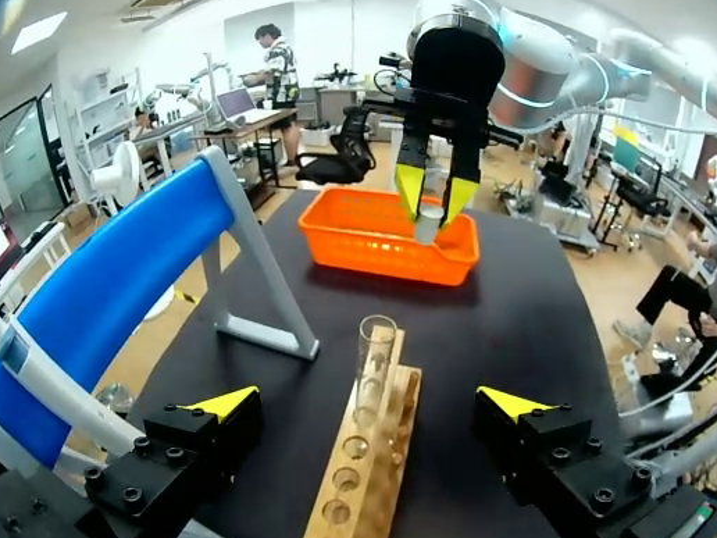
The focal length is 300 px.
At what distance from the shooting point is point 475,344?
1.281 ft

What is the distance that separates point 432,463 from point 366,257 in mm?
324

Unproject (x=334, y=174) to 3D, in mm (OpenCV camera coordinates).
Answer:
(-155, -600, 1805)

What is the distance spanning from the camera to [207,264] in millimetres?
321

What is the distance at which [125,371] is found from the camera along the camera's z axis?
113.9 centimetres

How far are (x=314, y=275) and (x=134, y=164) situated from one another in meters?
1.224

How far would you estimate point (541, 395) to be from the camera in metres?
0.315

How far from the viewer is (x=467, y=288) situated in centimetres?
47.8

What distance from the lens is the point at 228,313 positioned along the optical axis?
404mm

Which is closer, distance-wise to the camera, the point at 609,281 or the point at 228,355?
the point at 228,355

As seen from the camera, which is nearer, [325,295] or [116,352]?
[116,352]

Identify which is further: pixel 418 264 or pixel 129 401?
pixel 129 401

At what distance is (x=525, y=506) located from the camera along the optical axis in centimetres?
20.6

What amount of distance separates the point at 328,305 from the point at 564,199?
6.975 feet

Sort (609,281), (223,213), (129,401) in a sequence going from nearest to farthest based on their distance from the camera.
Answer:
(223,213) < (129,401) < (609,281)

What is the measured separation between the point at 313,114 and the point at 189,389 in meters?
4.943

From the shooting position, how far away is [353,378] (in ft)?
1.160

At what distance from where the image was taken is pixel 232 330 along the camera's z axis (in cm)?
39.7

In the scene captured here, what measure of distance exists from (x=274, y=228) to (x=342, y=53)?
500.8 centimetres

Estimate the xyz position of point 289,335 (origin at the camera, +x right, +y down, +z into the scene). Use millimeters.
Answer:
(-94, 91, 389)

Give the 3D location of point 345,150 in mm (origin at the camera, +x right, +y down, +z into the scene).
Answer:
(-87, -764, 1801)

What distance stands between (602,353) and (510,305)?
19.5 cm

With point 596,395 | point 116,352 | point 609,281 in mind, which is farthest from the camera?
point 609,281
